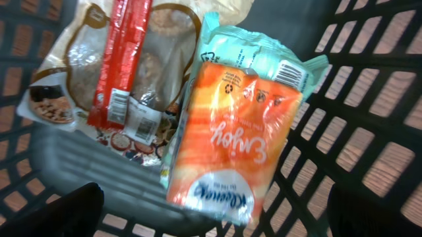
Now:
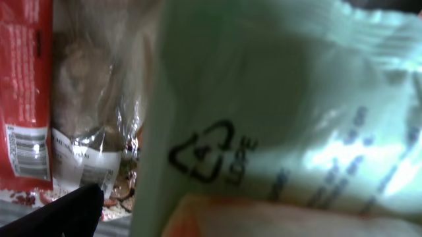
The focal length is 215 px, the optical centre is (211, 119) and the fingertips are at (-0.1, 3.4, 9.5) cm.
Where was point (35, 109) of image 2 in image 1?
[128, 81]
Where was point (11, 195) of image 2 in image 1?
[97, 137]
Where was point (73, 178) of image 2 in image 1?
[134, 125]
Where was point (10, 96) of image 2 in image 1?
[118, 74]
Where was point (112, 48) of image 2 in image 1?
[164, 57]
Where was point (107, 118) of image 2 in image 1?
[158, 91]
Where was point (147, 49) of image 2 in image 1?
[181, 56]
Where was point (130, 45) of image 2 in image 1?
[173, 55]
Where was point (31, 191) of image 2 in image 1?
[107, 137]
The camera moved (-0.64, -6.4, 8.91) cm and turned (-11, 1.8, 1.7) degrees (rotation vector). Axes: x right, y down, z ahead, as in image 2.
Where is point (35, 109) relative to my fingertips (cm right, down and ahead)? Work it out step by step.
In image 1: (128, 81)
Lens distortion: small
Corrected for the turn = (128, 81) rotated by (11, -1.8, -1.7) degrees = (114, 38)
Parallax in x = 114 - 35 = 79 px
Pixels from centre = 114 - 211 = -97 px
Depth = (focal length * move right - pixels from centre * move ahead) / parallax = (215 * (-0.64) - (-97) * 8.91) / 79 = (-137.6 - (-864.27)) / 79 = 726.67 / 79 = 9.2 cm
Right of the camera = (x - centre x) * depth / focal length = (35 - 211) * 9.2 / 215 = -7.5 cm
Down from the camera = (y - centre y) * depth / focal length = (109 - 119) * 9.2 / 215 = -0.4 cm
From the fingertips = (right, down, depth) - fingertips = (-7.5, -0.4, 9.2) - (-0.1, 3.4, 9.5) = (-7.4, -3.8, -0.3) cm
Between the fingers? no
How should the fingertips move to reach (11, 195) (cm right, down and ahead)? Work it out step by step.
In image 1: (97, 137)
Lens distortion: small
Corrected for the turn = (97, 137) rotated by (11, -1.8, -1.7) degrees = (88, 99)
Parallax in y = 99 - 195 = -96 px
Pixels from centre = 99 - 119 = -20 px
Depth = (focal length * move down - pixels from centre * move ahead) / parallax = (215 * (-6.4) - (-20) * 8.91) / (-96) = (-1376 - (-178.2)) / (-96) = -1197.8 / (-96) = 12.5 cm
Right of the camera ~ -11.8 cm
Down from the camera ~ 4.5 cm
From the fingertips = (right, down, depth) - fingertips = (-11.8, 4.5, 12.5) - (-0.1, 3.4, 9.5) = (-11.7, 1.1, 3.0) cm
Between the fingers? no
